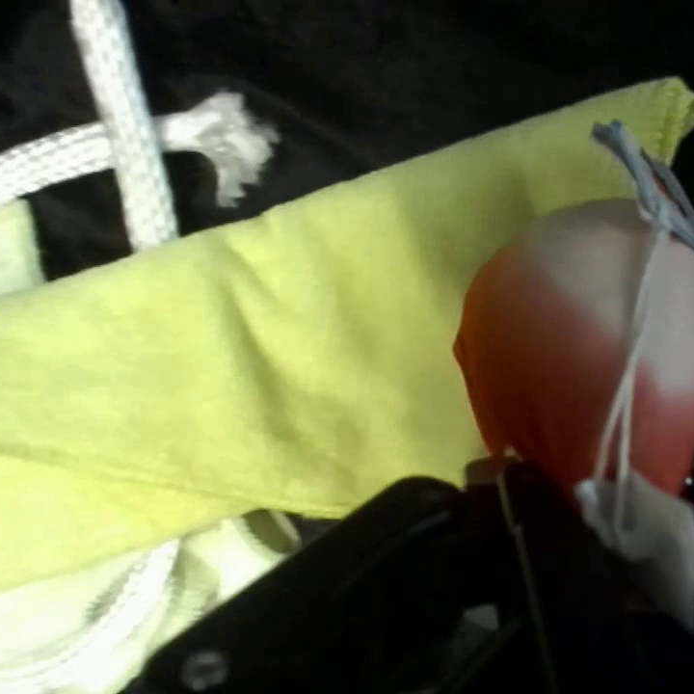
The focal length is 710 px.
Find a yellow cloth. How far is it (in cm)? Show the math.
Location: (217, 379)
Edges: (220, 228), (307, 513)
Apparent size = √((307 - 220)² + (513 - 228)²) = 298 px
Actual size ≈ 8.6 cm
Depth = focal length · actual size / apparent size = 710 · 8.6 / 298 = 20.5 cm
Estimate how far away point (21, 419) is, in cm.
18.3
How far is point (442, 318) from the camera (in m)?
0.21
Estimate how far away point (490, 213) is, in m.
0.20
